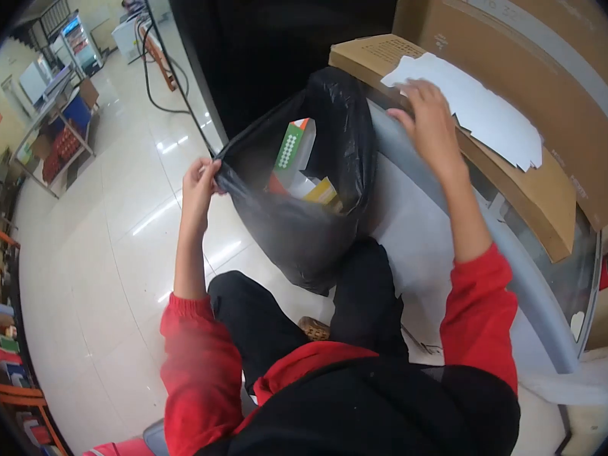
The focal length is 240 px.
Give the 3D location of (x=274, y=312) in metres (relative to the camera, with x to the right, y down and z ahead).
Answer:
(-0.081, 0.229, 0.605)

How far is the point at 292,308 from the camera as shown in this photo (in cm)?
101.1

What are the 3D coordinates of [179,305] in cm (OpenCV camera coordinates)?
(-18.1, 11.2, 29.3)

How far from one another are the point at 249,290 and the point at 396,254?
420 mm

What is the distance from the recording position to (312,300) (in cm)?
107.0

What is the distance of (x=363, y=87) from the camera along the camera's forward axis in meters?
0.399

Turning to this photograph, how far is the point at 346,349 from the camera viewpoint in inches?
16.66

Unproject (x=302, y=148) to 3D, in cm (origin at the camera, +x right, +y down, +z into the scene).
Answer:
(-0.4, -20.1, 57.5)

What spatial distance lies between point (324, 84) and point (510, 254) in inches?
19.00

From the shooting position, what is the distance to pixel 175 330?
0.278 m

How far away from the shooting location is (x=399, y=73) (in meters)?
0.349

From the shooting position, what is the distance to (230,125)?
63.1 centimetres

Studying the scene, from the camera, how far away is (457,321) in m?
0.265

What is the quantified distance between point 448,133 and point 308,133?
37.4 centimetres

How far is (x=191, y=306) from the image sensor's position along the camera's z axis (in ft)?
0.995
